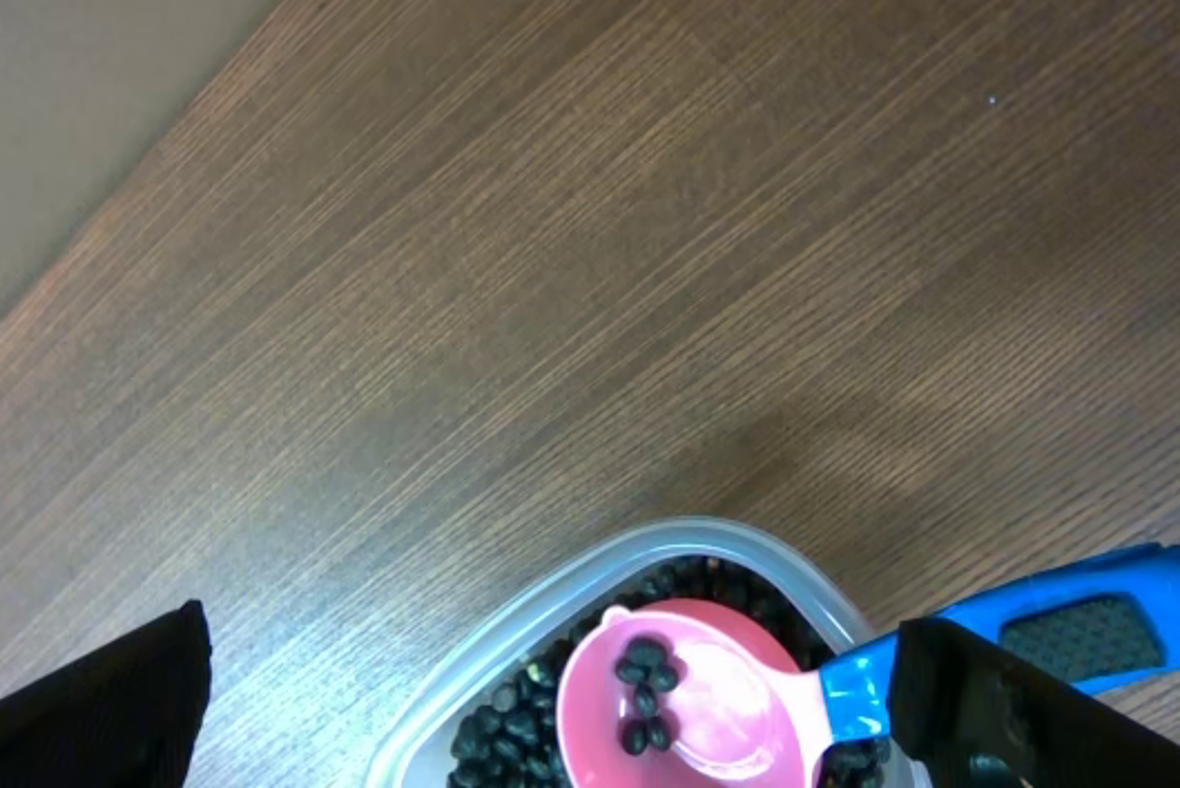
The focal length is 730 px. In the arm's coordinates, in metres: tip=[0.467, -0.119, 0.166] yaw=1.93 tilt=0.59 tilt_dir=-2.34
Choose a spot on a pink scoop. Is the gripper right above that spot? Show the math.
Pink scoop: pixel (743, 708)
Spot straight below the gripper: (670, 551)
Offset right in the image ~ 0.018 m
Offset up in the image ~ -0.043 m
Image right, in the arm's axes = (cos(yaw), sin(yaw)) = (cos(1.93), sin(1.93)) = (-0.352, 0.936)
Image up, in the arm's axes = (-sin(yaw), cos(yaw)) = (-0.936, -0.352)
Move = offset right * image right + offset up * image up = 0.018 * (-0.352, 0.936) + (-0.043) * (-0.936, -0.352) = (0.034, 0.032) m
Target = tip + move = (0.467, -0.119) + (0.034, 0.032) = (0.501, -0.087) m
Distance to move = sqrt(0.034**2 + 0.032**2) = 0.047 m
Lined up (within 0.02 m)? 0.047 >= 0.02, so no
